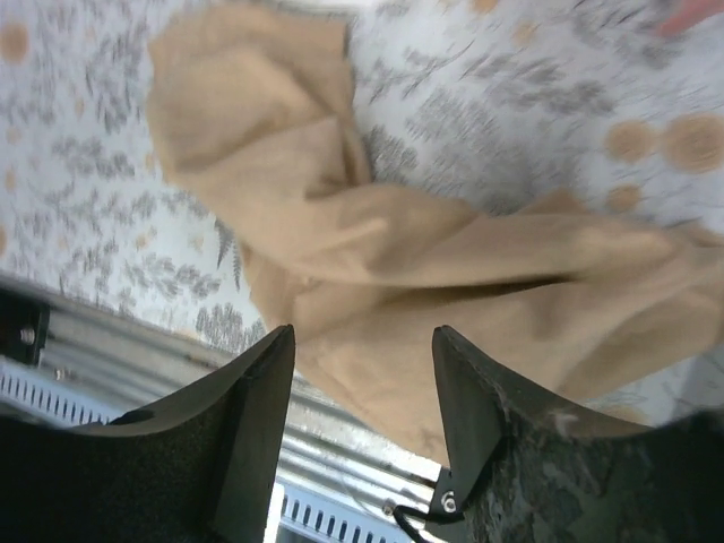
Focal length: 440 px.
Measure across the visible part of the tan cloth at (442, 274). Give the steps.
Real size ≈ 38.5 cm
Edge pixels: (148, 108), (629, 380)
Size in the image = √((629 − 148)² + (380 − 108)²) = 553 px
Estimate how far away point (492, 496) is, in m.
0.085
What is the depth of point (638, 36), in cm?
29.3
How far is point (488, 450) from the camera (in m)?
0.088
